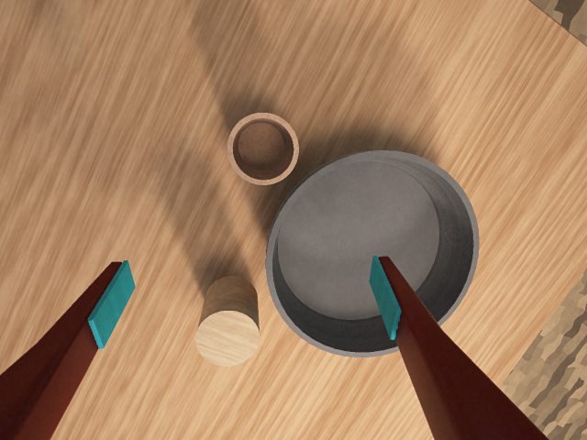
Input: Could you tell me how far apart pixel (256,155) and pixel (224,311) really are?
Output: 3.3 in
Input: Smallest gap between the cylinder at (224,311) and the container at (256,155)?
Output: 2.5 in
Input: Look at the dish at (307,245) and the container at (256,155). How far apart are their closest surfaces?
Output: 0.3 in
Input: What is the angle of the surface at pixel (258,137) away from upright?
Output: 90°
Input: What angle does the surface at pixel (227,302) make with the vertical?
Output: 0°
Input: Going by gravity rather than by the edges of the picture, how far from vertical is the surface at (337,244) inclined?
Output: 90°
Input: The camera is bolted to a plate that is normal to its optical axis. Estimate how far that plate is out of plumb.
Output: 73°
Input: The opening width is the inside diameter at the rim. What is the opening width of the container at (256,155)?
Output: 1.1 in
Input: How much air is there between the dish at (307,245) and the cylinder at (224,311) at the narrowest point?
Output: 0.5 in
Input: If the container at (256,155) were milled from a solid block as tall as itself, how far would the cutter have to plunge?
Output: 1.1 in
